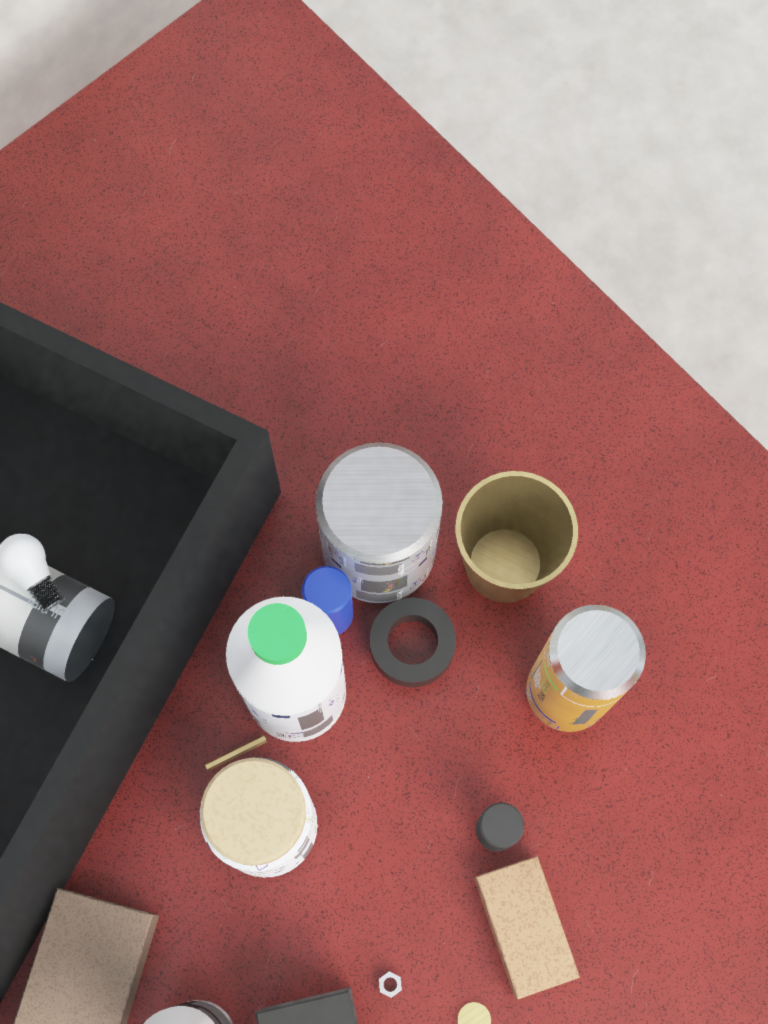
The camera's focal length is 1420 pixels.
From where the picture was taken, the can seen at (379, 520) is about 82.4 centimetres away.
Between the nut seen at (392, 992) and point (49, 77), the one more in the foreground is the nut seen at (392, 992).
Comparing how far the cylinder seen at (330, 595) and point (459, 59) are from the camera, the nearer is the cylinder seen at (330, 595).
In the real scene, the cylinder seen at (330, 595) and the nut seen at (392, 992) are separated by 23.9 centimetres, point to point.
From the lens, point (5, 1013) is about 84.9 centimetres away.
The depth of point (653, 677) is 91.0 centimetres.
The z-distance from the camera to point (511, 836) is 84.1 centimetres.
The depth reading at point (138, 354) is 97.2 centimetres.
